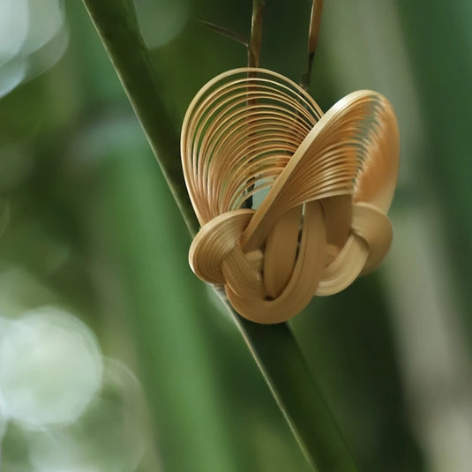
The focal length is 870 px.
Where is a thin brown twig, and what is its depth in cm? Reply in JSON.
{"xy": [226, 33], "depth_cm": 37.0}
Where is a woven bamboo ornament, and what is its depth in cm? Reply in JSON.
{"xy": [294, 184], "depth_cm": 32.8}
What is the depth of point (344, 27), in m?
0.472
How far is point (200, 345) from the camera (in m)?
0.488
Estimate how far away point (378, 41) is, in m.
0.461
